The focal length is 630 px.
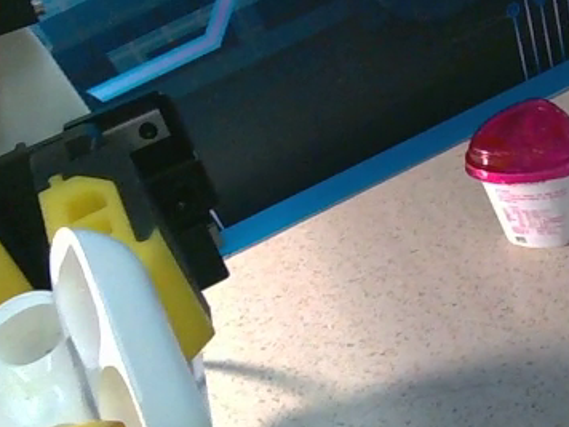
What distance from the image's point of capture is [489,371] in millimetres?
468

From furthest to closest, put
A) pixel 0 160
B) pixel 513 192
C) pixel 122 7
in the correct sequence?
1. pixel 122 7
2. pixel 513 192
3. pixel 0 160

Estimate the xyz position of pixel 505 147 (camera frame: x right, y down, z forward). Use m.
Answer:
(0.184, -0.055, 0.503)

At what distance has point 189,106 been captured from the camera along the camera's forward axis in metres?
0.713

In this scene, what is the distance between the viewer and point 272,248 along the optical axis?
70.8 centimetres

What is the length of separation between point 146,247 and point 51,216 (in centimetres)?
3.2

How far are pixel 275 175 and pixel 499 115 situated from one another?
323mm

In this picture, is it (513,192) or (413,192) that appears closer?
(513,192)

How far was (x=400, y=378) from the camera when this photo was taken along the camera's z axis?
1.644ft

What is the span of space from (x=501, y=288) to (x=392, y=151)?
0.296 m

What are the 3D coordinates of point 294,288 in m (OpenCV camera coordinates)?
(0.012, 0.077, 0.641)

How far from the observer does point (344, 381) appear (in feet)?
1.715

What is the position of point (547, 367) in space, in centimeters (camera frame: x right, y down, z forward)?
(19.7, 11.6, 44.9)

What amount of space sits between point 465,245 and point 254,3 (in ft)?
1.095

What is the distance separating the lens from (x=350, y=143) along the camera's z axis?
0.778 metres

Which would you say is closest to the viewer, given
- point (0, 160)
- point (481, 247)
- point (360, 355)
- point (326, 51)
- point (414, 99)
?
point (0, 160)

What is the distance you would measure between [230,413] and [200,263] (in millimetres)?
366

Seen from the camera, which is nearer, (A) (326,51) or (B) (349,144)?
(A) (326,51)

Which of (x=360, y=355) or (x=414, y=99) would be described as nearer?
(x=360, y=355)

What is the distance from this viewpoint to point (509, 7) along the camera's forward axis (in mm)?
724

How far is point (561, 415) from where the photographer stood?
1.364 feet

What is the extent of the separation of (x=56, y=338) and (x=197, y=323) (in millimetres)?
37

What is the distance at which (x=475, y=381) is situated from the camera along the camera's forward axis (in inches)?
18.40
